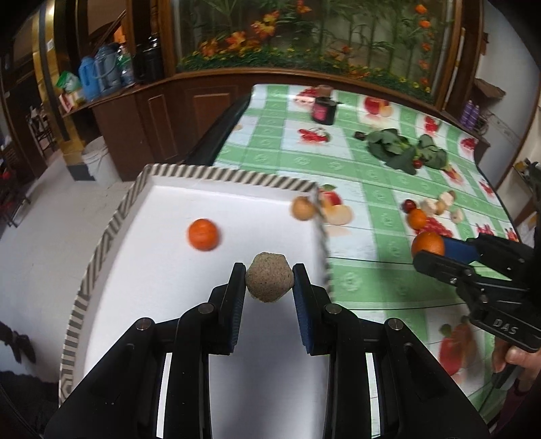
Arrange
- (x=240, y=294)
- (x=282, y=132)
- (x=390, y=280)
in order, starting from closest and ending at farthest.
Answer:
(x=240, y=294) → (x=390, y=280) → (x=282, y=132)

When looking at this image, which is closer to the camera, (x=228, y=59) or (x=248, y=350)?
(x=248, y=350)

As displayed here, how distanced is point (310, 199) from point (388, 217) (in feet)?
0.404

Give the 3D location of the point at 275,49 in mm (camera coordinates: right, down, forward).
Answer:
(42, -1003, 916)

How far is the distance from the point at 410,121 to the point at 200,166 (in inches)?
23.34

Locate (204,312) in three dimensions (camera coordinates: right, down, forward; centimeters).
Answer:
(-2.6, 3.7, 7.6)

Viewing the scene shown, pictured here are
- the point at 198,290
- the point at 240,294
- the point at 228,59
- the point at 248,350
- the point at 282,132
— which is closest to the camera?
the point at 240,294

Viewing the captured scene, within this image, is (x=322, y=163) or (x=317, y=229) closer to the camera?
(x=317, y=229)

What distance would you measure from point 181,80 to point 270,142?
1.060 m

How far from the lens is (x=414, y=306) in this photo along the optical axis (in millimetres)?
180

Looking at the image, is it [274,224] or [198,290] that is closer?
[198,290]

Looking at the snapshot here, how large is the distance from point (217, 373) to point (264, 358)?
0.042 metres

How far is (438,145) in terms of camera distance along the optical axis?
17.85 inches

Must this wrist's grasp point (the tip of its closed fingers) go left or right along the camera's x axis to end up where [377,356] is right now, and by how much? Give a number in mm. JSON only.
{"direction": "right", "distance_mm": 43}

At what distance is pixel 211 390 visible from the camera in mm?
126

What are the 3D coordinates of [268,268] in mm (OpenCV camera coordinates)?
(1, 26, 112)

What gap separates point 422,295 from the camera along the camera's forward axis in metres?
0.188

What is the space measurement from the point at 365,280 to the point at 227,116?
0.430 metres

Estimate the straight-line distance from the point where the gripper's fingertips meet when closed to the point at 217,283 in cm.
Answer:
8.0

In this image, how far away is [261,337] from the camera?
0.162 meters

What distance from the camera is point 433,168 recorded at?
368mm

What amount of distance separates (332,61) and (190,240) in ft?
4.228

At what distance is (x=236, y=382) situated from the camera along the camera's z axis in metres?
0.134

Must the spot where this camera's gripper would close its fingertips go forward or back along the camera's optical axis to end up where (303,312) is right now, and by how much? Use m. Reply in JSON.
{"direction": "back", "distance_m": 0.047}

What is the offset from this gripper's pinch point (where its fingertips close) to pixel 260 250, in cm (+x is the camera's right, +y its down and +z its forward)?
(-0.8, -0.3, 8.7)

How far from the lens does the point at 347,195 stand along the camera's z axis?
287mm

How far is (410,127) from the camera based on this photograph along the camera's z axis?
0.462 m
